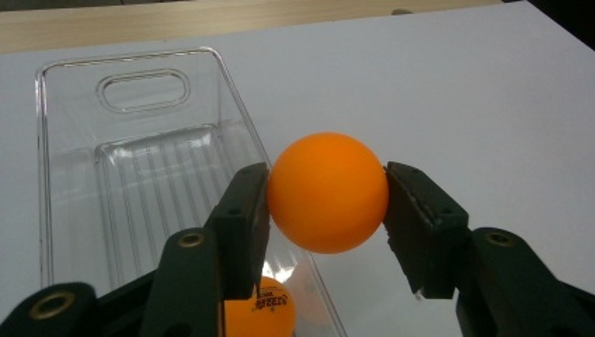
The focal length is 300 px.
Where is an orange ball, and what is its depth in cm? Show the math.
Pixel: (327, 188)
Endpoints: (267, 192), (388, 192)
Size in the image = 388 - 267 = 121 px
Real size ≈ 3.5 cm
Distance = focal length × real size / size in the image = 300 × 3.5 / 121 = 8.7 cm
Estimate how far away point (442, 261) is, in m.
0.070
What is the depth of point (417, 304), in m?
0.205
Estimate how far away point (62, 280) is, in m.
0.175
